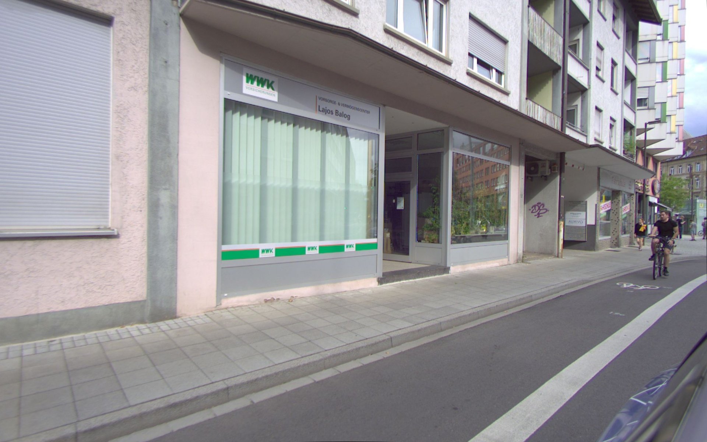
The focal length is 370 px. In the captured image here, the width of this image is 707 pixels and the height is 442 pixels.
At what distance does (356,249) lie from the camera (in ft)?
21.9

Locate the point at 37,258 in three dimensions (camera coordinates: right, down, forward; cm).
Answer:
(-320, 41, 376)

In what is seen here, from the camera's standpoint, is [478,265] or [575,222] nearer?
[478,265]

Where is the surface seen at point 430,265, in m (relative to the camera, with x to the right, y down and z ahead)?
(1.87, 1.07, 8.38)

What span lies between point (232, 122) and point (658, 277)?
1137 cm

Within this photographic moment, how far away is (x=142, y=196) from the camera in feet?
14.5

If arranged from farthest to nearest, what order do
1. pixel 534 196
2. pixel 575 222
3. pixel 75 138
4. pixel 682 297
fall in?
pixel 575 222 → pixel 534 196 → pixel 682 297 → pixel 75 138

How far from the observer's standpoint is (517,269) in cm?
946

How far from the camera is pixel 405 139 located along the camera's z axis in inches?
379

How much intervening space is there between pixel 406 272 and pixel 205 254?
4145 millimetres

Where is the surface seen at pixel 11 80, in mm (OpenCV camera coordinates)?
(-3388, -1313, 3675)

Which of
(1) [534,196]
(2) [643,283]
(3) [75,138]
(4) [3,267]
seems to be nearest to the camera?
(4) [3,267]

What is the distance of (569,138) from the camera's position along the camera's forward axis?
453 inches

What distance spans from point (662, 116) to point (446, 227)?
26707 millimetres

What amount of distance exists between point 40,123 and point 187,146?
145cm

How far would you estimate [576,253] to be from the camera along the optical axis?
14402mm

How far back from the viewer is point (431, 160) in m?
13.6

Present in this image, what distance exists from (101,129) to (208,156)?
120cm

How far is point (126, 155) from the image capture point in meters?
4.28

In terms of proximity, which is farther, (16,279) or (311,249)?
(311,249)

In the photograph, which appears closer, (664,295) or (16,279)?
(16,279)

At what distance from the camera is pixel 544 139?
457 inches

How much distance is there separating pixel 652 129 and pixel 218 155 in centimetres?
3109
